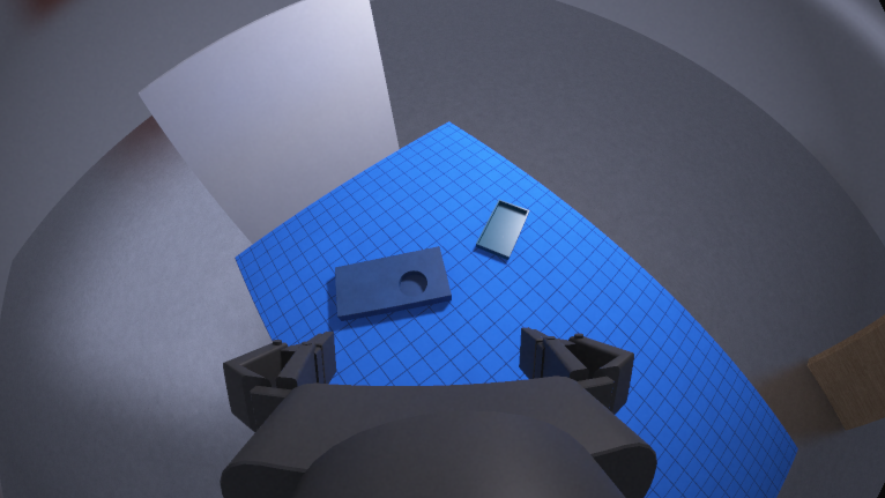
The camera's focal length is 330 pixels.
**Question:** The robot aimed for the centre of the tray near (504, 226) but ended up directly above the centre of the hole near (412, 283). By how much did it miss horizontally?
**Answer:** about 7 in

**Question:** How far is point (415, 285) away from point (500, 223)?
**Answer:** about 7 in

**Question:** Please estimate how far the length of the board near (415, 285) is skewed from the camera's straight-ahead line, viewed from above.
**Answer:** about 82 deg

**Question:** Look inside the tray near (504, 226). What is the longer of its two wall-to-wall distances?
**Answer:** about 4 in

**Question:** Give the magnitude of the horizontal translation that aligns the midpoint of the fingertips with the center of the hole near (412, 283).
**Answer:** about 7 in

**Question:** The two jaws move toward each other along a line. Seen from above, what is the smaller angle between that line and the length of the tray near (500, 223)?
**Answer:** about 60 deg

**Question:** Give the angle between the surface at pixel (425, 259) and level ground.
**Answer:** about 0 deg

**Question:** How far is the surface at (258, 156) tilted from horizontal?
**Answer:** about 90 deg

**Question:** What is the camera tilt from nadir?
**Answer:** about 32 deg

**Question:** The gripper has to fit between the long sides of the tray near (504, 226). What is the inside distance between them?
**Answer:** about 2 in

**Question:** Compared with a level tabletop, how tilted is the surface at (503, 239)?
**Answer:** about 0 deg

